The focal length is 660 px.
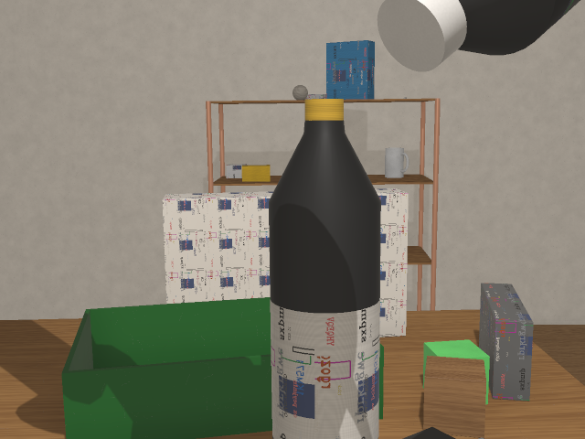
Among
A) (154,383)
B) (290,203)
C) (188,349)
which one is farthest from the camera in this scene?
(188,349)

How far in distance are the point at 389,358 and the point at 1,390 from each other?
1.487ft

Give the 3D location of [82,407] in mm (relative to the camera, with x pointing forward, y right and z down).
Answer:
(592, -189, 169)

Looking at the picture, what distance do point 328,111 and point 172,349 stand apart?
429 millimetres

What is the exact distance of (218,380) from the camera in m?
0.61

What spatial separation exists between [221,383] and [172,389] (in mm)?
45

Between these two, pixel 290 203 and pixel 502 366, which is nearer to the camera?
pixel 290 203

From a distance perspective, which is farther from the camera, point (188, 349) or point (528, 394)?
point (188, 349)

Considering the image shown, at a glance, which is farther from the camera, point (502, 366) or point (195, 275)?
point (195, 275)

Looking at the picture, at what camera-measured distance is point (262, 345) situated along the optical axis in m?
0.82

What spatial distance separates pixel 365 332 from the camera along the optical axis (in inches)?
19.59

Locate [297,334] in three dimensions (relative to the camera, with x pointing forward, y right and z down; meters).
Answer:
(0.493, 0.004, 0.086)

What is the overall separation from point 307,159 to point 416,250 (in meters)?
2.13

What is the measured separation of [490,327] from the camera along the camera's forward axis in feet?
2.38

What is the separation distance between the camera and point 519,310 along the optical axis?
0.71 m

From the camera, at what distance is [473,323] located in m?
0.94

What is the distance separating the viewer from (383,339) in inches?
34.70

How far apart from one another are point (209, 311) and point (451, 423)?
1.053 feet

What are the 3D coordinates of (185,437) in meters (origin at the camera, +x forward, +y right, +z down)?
(0.616, -0.101, 0.204)

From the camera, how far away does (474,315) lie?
3.213 ft

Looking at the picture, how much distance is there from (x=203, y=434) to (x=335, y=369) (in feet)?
0.64

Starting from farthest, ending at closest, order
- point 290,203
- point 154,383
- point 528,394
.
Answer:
point 528,394 > point 154,383 > point 290,203

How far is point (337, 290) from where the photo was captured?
48.2cm
